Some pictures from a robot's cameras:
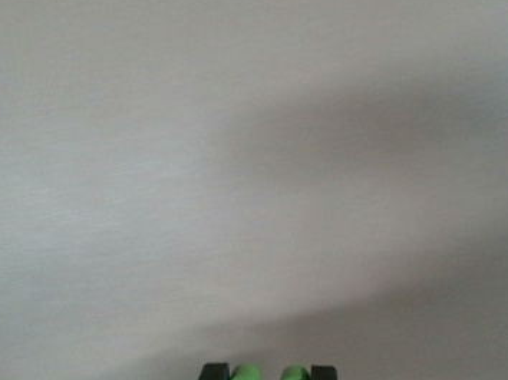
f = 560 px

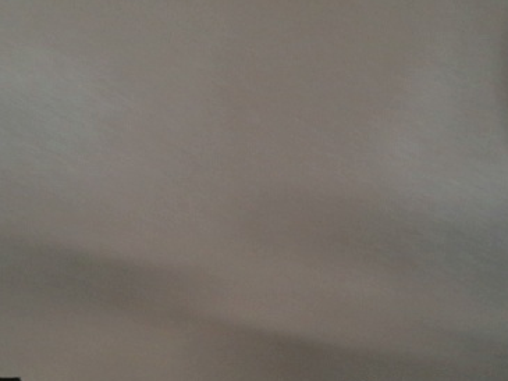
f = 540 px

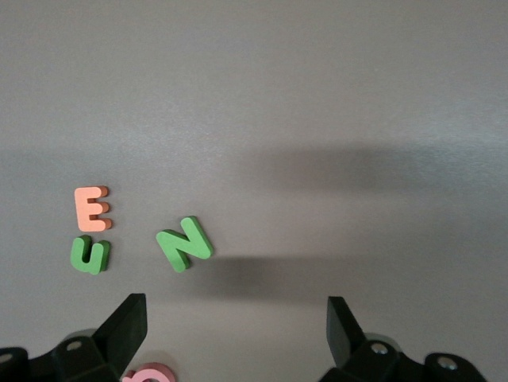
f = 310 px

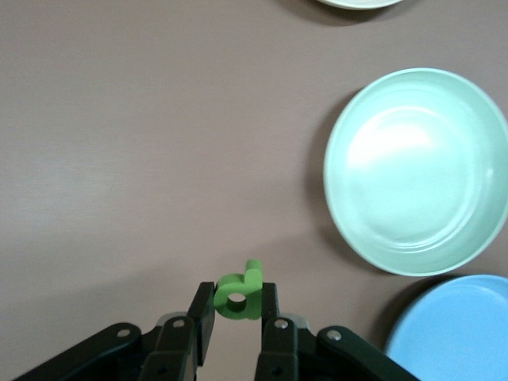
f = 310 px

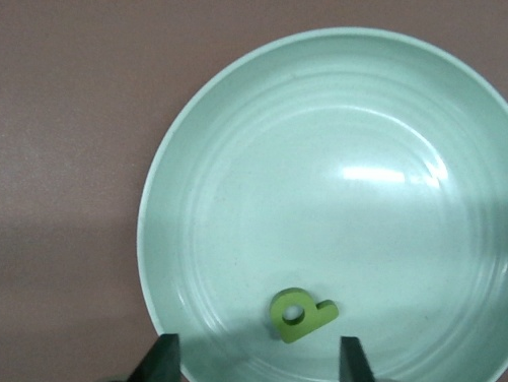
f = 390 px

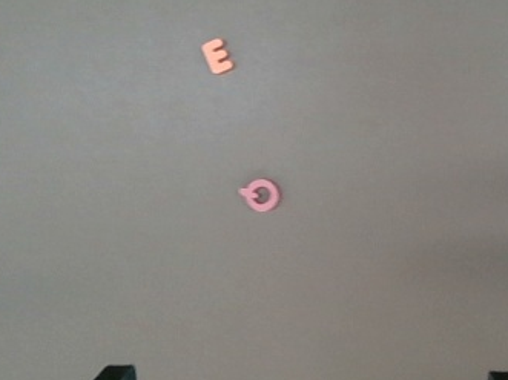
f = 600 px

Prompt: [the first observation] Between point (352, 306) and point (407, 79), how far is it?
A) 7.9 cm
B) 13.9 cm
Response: A

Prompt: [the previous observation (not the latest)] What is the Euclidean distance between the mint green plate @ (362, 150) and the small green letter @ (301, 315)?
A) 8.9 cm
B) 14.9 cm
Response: A

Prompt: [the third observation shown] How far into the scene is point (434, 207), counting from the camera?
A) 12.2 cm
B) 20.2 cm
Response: B

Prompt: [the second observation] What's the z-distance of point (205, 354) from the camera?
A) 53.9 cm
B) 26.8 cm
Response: B

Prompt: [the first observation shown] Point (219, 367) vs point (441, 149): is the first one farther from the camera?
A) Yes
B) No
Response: B

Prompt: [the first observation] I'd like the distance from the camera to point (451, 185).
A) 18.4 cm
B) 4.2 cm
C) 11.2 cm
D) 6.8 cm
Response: A

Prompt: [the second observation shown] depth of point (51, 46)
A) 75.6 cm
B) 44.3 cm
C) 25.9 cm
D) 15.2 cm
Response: C

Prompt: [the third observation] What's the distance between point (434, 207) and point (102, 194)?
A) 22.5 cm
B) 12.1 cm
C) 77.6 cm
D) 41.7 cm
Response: A

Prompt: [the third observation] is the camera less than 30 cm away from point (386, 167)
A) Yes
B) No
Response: A

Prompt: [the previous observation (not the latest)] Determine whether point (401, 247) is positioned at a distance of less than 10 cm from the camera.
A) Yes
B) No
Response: B

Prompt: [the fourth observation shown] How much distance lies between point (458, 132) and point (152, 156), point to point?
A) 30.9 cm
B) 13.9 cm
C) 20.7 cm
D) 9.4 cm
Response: A

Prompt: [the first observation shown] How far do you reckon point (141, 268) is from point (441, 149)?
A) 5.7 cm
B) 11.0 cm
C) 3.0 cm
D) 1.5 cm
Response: B

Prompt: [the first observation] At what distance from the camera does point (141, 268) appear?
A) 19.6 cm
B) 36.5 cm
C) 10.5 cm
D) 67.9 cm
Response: A

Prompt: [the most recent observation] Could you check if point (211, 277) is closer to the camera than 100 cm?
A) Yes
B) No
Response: A

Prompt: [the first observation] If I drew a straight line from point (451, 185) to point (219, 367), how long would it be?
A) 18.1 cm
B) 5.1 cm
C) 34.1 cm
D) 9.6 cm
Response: D

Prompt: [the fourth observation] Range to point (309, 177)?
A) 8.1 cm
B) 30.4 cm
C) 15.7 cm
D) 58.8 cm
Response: B

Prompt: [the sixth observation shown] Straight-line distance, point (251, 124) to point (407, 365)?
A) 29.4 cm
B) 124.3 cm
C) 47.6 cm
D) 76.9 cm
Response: A

